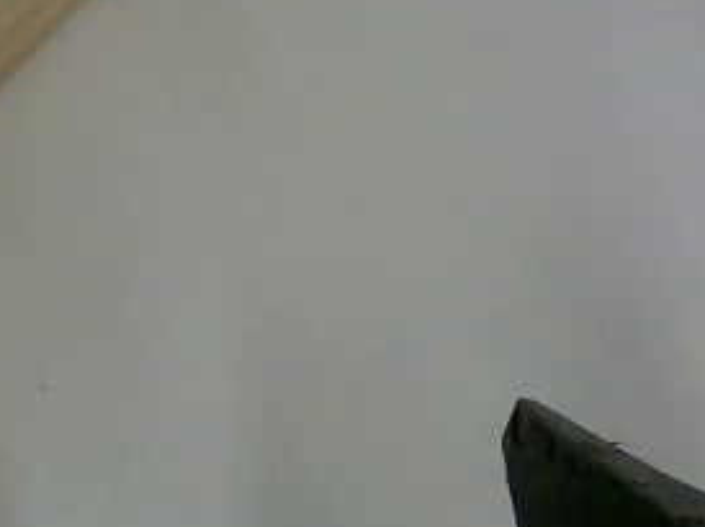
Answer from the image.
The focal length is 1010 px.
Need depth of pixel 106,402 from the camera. around 13 in
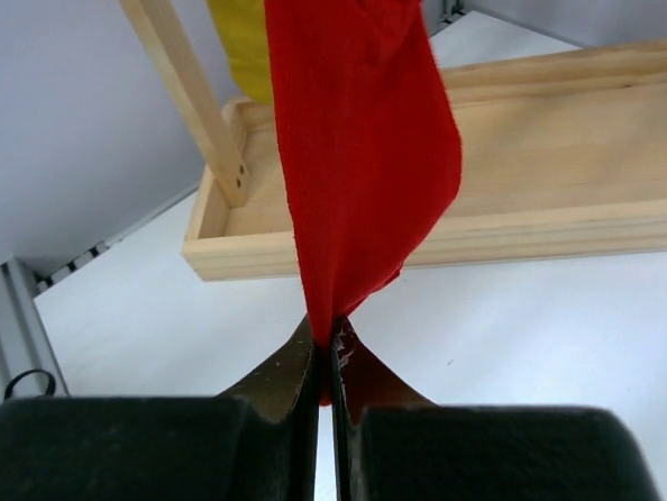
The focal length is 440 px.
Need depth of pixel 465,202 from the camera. around 17 in
